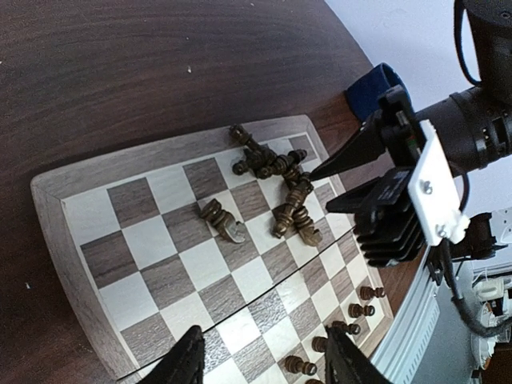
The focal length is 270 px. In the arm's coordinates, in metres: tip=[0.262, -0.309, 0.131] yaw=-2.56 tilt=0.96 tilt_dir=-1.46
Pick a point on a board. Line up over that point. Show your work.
Board: pixel (56, 188)
Going straight down, the gripper lands at: (188, 321)
Error right in the picture ~ -0.105 m
Error up in the picture ~ 0.074 m
Picture right, in the arm's axes = (cos(yaw), sin(yaw)) = (cos(-2.56), sin(-2.56)) = (-0.836, -0.549)
Picture up, in the arm's axes = (-sin(yaw), cos(yaw)) = (0.549, -0.836)
Move = error right * picture right + error up * picture up = -0.105 * (-0.836, -0.549) + 0.074 * (0.549, -0.836) = (0.128, -0.004) m
Goal = tip + move = (0.262, -0.309) + (0.128, -0.004) = (0.390, -0.313) m
Length of the move = sqrt(0.128**2 + (-0.004)**2) = 0.128 m
Lined up to begin with (within 0.02 m)? 0.128 >= 0.02, so no
